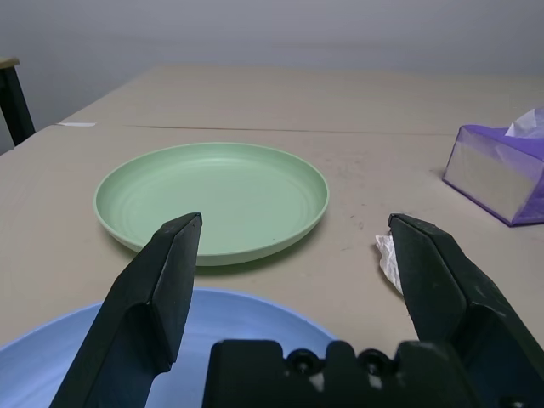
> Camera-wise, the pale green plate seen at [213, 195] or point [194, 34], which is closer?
pale green plate seen at [213, 195]
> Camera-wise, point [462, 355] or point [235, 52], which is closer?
point [462, 355]
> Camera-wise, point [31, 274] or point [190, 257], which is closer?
point [190, 257]
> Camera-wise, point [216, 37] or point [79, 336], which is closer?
point [79, 336]
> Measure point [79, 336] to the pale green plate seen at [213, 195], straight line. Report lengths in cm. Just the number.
17.0
